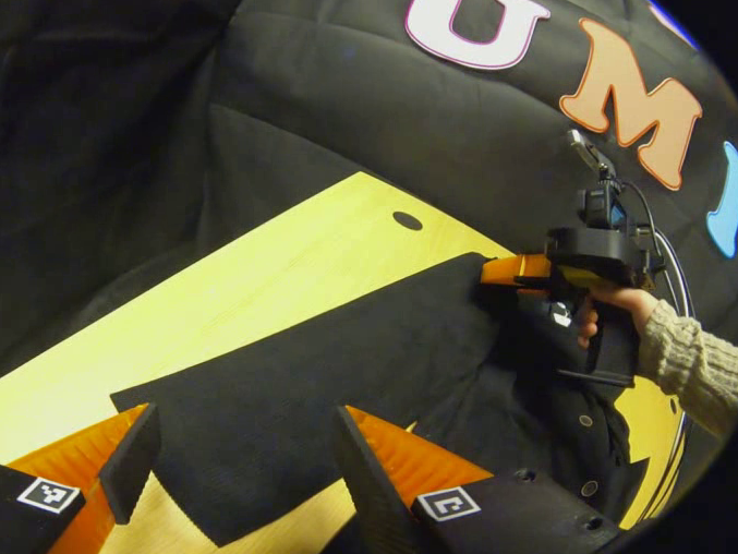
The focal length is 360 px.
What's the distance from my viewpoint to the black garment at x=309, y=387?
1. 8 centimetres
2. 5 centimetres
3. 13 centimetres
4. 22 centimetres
4. 22 centimetres

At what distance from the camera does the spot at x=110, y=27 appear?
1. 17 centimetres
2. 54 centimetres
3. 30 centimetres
3. 30 centimetres

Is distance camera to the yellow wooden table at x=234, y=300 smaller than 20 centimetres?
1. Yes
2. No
2. No

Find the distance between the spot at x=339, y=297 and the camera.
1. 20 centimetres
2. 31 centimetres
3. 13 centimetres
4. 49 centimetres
2. 31 centimetres

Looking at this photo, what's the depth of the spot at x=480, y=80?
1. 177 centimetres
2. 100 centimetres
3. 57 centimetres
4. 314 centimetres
3. 57 centimetres

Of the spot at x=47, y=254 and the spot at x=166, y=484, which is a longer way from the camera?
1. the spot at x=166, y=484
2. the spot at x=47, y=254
2. the spot at x=47, y=254

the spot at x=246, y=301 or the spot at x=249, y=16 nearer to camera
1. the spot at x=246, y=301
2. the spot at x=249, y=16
1. the spot at x=246, y=301

